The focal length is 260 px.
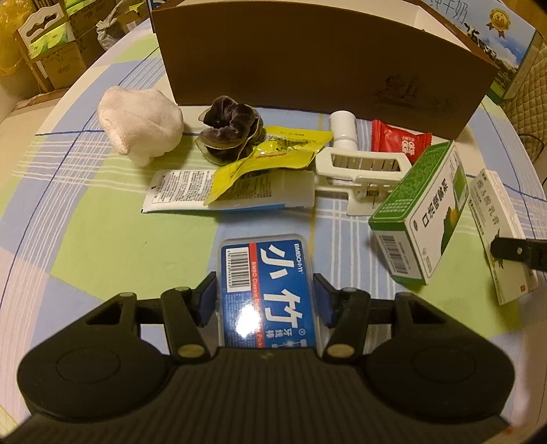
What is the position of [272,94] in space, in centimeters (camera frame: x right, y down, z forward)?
(0.6, -12.3, 23.6)

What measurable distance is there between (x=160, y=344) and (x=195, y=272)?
57 millimetres

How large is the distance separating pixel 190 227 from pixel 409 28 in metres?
0.25

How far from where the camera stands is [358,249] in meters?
0.18

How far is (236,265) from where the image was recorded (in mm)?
138

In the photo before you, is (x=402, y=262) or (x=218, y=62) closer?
(x=402, y=262)

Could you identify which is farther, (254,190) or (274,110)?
(274,110)

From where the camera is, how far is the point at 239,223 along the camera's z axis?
7.49 inches

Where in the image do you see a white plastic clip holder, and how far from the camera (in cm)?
[362,167], 20.0 cm

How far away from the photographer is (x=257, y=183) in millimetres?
180

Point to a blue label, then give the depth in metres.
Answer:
(266, 283), 0.131 metres

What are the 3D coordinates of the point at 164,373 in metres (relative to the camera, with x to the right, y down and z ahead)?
(-0.025, 0.038, 0.049)

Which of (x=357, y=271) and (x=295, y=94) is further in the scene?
(x=295, y=94)

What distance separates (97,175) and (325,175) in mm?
217

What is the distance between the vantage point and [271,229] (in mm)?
188

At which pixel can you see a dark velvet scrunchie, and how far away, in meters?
[230,118], 0.205 meters

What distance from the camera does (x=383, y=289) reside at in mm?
164

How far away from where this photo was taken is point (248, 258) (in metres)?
0.14

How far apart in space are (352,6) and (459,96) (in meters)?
0.26

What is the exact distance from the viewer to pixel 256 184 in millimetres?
180
